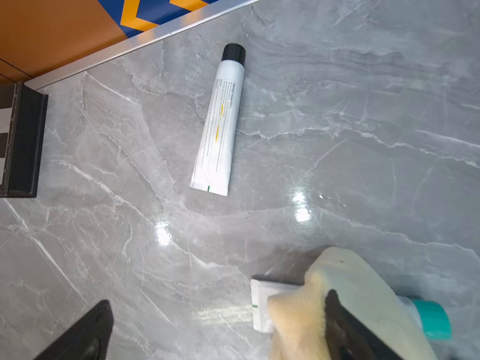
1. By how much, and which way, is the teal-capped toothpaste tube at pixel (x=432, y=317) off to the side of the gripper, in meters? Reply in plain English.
The lateral move that lines the hand up with the teal-capped toothpaste tube at pixel (x=432, y=317) is 0.177 m to the right.
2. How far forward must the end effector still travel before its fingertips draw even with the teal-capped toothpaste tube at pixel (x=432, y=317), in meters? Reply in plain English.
Ignoring sideways offset, the teal-capped toothpaste tube at pixel (x=432, y=317) is ahead of the fingertips along the approach axis by 0.054 m.
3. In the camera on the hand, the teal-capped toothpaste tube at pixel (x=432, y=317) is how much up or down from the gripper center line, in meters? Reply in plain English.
The up/down move of the end effector in its own frame that lines it up with the teal-capped toothpaste tube at pixel (x=432, y=317) is 0.081 m down.
